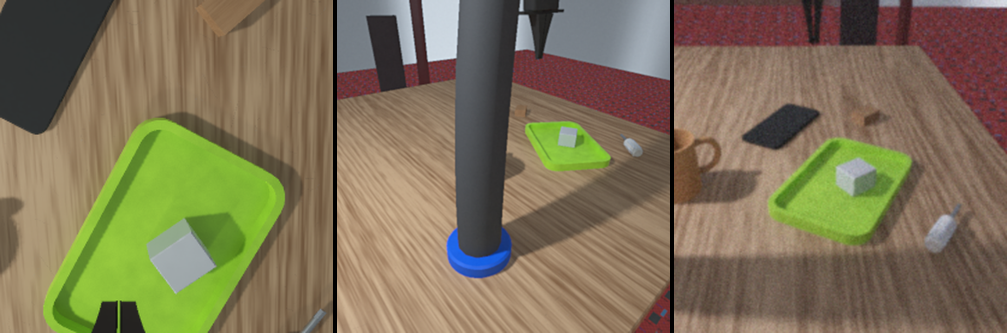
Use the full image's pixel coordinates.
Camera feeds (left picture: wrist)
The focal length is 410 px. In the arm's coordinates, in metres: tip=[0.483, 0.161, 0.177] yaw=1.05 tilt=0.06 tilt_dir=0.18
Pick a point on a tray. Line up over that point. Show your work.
Tray: pixel (141, 211)
Going straight down, the gripper lands at: (111, 185)
Offset right in the image ≈ 0.027 m
Offset up in the image ≈ -0.028 m
Image right, in the arm's axes = (cos(yaw), sin(yaw)) = (cos(1.05), sin(1.05)) = (0.498, 0.867)
Image up, in the arm's axes = (-sin(yaw), cos(yaw)) = (-0.867, 0.498)
Move = offset right × image right + offset up × image up = 0.027 × (0.498, 0.867) + (-0.028) × (-0.867, 0.498) = (0.038, 0.009) m
New position = tip + move = (0.483, 0.161) + (0.038, 0.009) = (0.521, 0.170) m
Distance to move = √(0.038² + 0.009²) = 0.039 m
Lined up before moving (within 0.02 m)? 0.039 ≥ 0.02, so no
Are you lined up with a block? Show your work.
Block: pixel (179, 256)
Going straight down, the gripper lands at: (111, 185)
Offset right in the image ≈ 0.056 m
Offset up in the image ≈ -0.058 m
Image right, in the arm's axes = (cos(yaw), sin(yaw)) = (cos(1.05), sin(1.05)) = (0.498, 0.867)
Image up, in the arm's axes = (-sin(yaw), cos(yaw)) = (-0.867, 0.498)
Move = offset right × image right + offset up × image up = 0.056 × (0.498, 0.867) + (-0.058) × (-0.867, 0.498) = (0.078, 0.020) m
New position = tip + move = (0.483, 0.161) + (0.078, 0.020) = (0.561, 0.181) m
Distance to move = √(0.078² + 0.020²) = 0.081 m
Lined up (within 0.02 m)? 0.081 ≥ 0.02, so no
